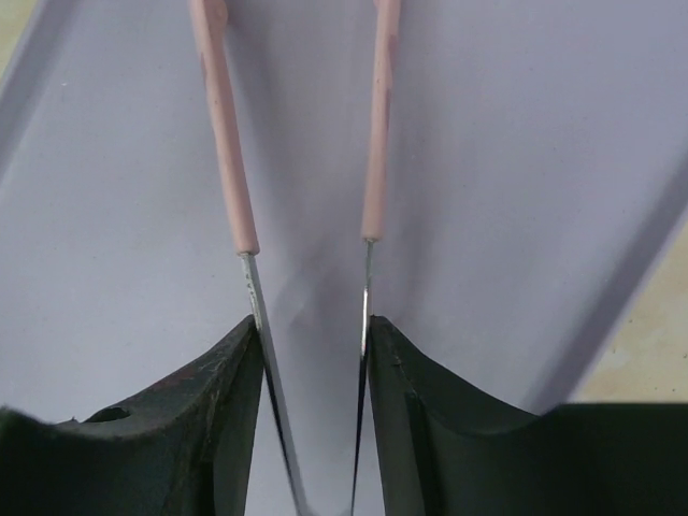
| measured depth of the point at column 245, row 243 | 0.16m |
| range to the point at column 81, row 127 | 0.16m |
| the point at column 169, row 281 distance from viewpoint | 0.17m |
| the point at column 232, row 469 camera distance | 0.10m |
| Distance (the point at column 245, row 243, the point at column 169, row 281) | 0.04m |
